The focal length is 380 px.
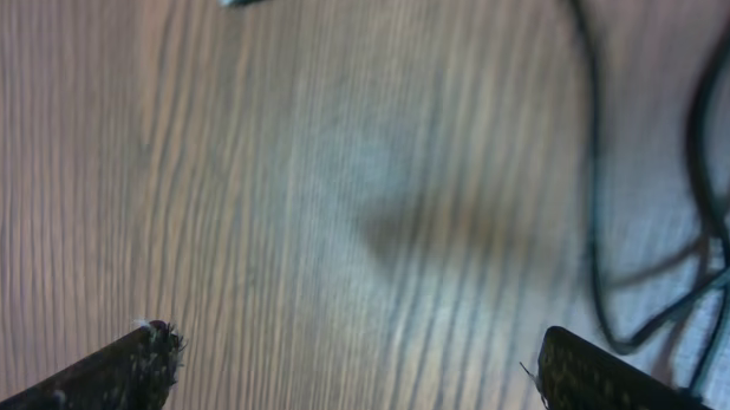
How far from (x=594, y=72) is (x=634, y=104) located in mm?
20

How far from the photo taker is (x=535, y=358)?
177mm

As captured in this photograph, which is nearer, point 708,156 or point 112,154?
point 708,156

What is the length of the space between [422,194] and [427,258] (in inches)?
1.22

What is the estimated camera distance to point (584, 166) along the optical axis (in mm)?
161

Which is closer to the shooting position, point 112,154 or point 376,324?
point 376,324

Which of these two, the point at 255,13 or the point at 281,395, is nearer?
the point at 255,13

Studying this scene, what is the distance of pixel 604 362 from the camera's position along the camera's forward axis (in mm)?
73

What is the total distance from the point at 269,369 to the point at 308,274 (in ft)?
0.21

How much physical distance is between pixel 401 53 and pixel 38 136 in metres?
0.24

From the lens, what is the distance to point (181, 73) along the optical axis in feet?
0.69

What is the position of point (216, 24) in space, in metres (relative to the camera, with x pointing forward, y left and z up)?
(0.201, 0.078, 0.096)

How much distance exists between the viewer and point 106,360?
71 mm

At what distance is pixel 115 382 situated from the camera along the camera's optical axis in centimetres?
6.9

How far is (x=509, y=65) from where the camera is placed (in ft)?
0.54

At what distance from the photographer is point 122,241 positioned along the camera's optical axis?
0.24 m

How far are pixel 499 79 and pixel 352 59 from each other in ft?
0.22

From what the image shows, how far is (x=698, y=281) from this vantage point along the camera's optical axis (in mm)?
155

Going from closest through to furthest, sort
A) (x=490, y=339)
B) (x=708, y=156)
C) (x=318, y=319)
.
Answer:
(x=708, y=156) → (x=490, y=339) → (x=318, y=319)

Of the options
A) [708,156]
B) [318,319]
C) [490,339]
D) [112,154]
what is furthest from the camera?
[112,154]

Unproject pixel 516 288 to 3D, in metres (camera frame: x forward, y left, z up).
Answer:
(0.175, -0.069, -0.038)

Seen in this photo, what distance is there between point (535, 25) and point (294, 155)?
12.5 cm

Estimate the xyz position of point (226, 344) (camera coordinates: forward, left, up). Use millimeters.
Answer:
(226, 82, -82)
